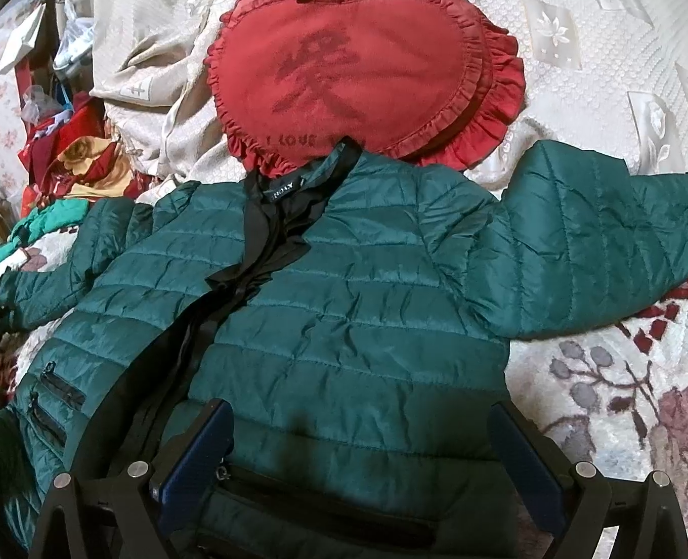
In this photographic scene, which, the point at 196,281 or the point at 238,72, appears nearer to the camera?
the point at 196,281

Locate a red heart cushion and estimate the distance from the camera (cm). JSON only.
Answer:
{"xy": [352, 73], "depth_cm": 31.6}

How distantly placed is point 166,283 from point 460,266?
28.5cm

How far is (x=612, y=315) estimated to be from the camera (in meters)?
0.201

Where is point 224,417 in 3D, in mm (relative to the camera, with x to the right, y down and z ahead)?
(-43, 48, 98)

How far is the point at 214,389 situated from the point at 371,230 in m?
0.210

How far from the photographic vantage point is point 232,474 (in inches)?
5.14

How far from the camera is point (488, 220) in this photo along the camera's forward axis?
24.3 cm

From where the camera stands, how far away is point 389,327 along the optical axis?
0.713 ft

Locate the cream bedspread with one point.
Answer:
(631, 57)

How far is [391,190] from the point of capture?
0.332m

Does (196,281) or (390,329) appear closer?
(390,329)

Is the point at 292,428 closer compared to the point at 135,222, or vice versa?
the point at 292,428

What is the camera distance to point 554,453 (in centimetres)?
6.4

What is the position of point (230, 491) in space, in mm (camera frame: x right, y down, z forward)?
(-59, 105, 123)

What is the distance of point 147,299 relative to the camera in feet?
0.879

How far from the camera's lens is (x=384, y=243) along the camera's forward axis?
11.87 inches

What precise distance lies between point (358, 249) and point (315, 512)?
0.773 ft

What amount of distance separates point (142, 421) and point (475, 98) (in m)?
0.466
